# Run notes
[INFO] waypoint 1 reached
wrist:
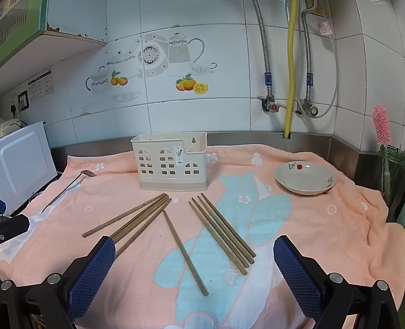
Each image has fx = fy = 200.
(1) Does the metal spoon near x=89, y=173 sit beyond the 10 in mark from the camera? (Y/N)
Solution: Y
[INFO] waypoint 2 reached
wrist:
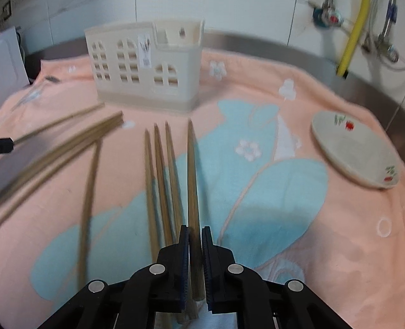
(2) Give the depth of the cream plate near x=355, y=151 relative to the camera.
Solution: 10.4 in
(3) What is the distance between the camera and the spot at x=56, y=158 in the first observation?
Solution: 26.8 in
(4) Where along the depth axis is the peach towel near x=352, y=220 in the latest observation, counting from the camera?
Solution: 6.9 in
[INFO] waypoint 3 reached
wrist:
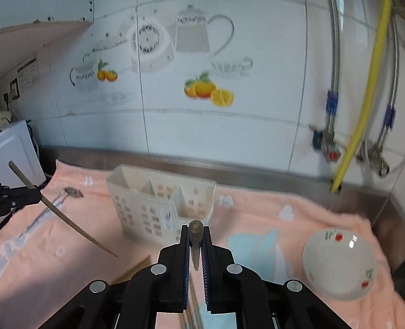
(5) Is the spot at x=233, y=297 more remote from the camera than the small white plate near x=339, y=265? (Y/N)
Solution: N
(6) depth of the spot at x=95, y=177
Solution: 20.2 in
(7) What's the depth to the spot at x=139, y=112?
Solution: 16.6 in
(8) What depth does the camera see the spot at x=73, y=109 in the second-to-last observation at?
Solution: 11.9 in
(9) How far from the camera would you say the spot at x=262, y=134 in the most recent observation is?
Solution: 14.9 in
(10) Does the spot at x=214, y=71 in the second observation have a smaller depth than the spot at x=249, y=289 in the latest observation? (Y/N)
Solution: N
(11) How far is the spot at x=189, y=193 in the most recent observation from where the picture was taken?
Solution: 13.3 in
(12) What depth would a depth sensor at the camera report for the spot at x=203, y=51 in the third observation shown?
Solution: 12.9 in
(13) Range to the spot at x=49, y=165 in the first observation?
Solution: 23.7 in
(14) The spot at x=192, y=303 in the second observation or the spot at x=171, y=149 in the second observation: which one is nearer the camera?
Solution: The spot at x=192, y=303 in the second observation
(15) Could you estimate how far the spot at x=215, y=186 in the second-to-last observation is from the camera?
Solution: 7.9 in
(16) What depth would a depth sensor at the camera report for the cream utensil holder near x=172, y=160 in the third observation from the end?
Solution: 19.2 in
